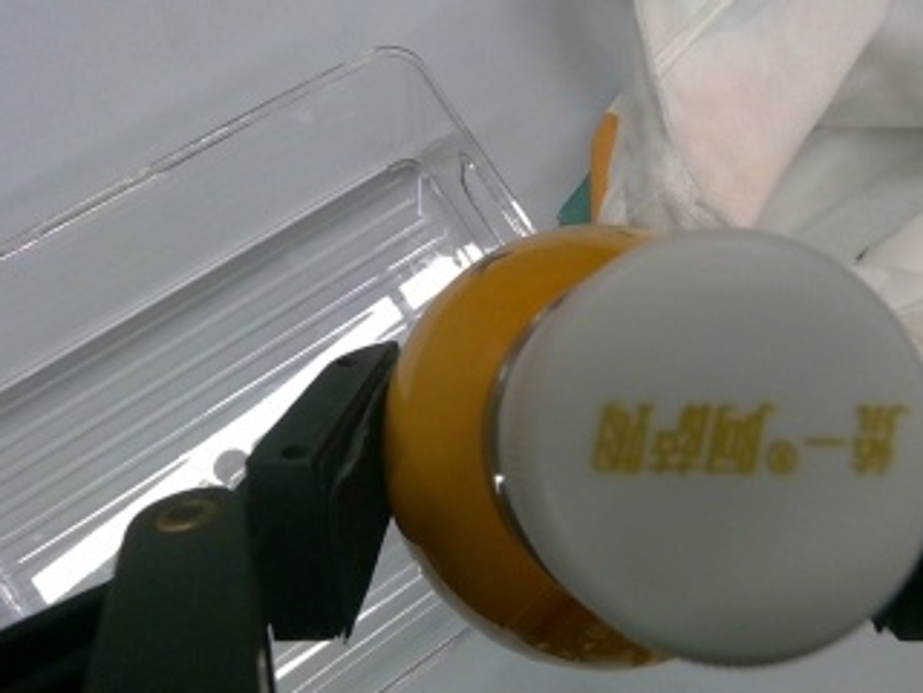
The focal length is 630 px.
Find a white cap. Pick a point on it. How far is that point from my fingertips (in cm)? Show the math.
Where the fingertips would meet: pixel (581, 388), depth ≈ 11.4 cm
White cap: pixel (719, 460), depth ≈ 5.0 cm
Ahead = object depth − fingertip depth = 5.0 − 11.4 = -6.4 cm
Right of the fingertips ≈ 0.6 cm
Down from the fingertips ≈ 0.2 cm
Straight-line distance = √(ahead² + right² + down²) = √((-6.4)² + 0.6² + 0.2²) = 6.4 cm
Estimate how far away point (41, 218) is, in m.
0.241
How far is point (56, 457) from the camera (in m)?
0.231
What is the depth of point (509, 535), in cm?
7.2
